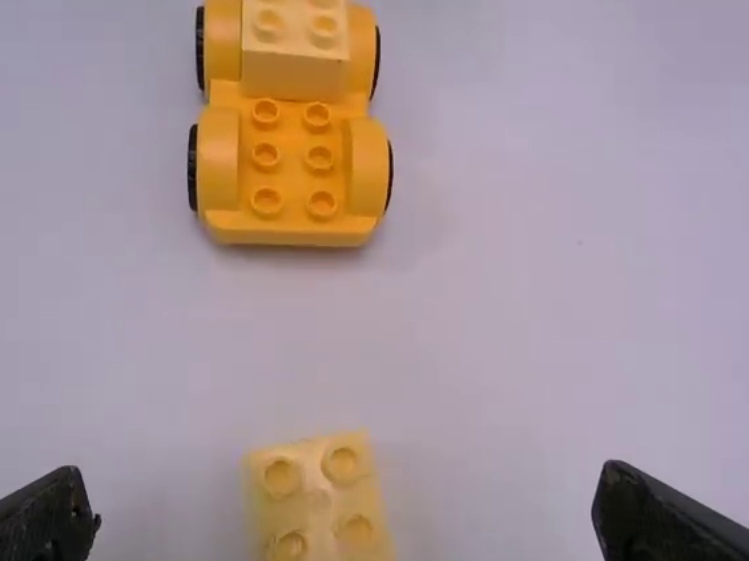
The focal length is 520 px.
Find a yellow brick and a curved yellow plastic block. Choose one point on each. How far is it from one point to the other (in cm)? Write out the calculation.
Yellow brick: pixel (294, 37), depth ~ 15.4 cm
Curved yellow plastic block: pixel (325, 553), depth ~ 12.5 cm
Gap across the image ~ 14.0 cm
Depth gap = 15.4 - 12.5 = 2.9 cm
Total distance = sqrt(gap across the image**2 + depth gap**2) = sqrt(14.0**2 + 2.9**2) = 14.3 cm
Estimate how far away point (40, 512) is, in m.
0.08
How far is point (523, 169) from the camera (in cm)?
20.2
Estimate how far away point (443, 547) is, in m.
0.15
